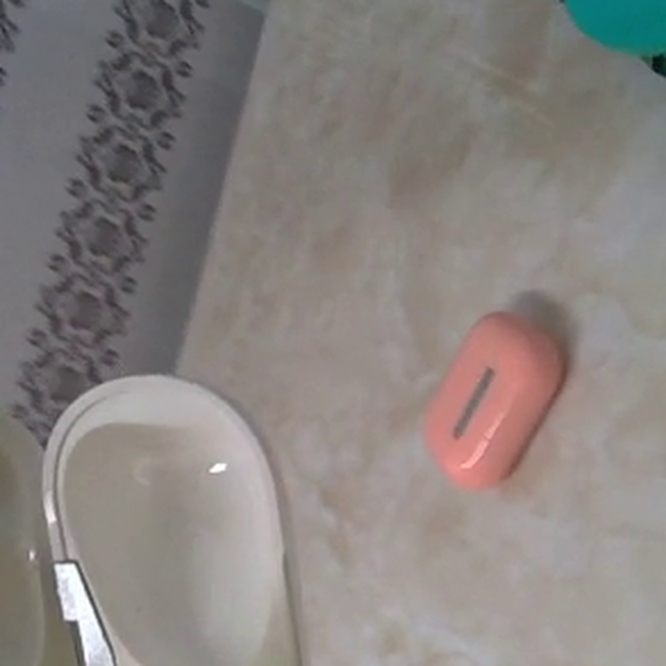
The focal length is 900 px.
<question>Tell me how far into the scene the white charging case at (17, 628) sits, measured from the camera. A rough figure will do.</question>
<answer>9 cm, roughly.</answer>
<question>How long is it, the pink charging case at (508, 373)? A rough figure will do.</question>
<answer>Best guess, 6 cm.</answer>
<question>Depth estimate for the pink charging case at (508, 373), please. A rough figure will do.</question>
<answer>Roughly 29 cm from the viewpoint.</answer>
